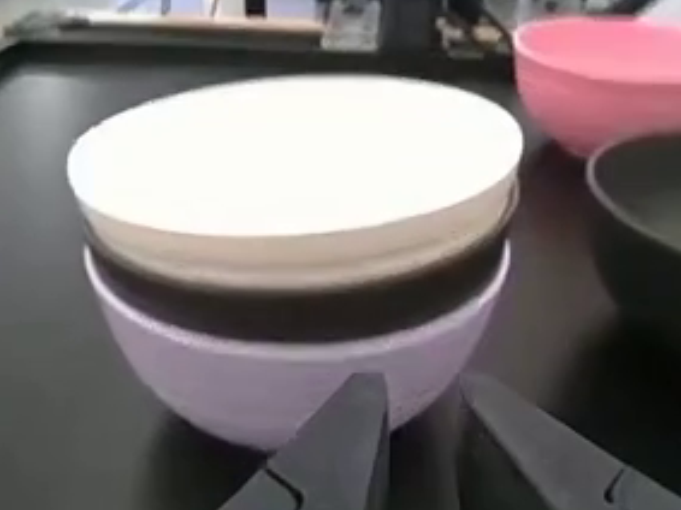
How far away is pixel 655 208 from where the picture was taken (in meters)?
0.387

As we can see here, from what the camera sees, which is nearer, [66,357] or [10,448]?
[10,448]

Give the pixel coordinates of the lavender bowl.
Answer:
[275, 364]

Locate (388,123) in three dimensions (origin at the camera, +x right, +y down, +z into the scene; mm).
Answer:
(18, -48, 288)

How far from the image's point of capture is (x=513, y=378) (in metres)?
0.340

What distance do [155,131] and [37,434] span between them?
0.129 m

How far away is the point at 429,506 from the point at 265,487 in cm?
22.2

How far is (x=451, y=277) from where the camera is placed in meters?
0.234

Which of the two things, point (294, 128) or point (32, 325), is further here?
point (32, 325)

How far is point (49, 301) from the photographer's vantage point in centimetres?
38.8

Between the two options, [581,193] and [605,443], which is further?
[581,193]

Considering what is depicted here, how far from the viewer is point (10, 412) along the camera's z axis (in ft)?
1.040

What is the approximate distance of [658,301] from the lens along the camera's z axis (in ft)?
0.996

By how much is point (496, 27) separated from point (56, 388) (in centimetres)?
54.7

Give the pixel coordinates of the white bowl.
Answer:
(299, 184)

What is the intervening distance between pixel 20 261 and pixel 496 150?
278 mm

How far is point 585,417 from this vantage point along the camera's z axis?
31.9 centimetres

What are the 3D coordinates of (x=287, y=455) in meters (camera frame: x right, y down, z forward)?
(-0.005, 0.020, 0.078)

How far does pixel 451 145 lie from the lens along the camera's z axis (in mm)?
272
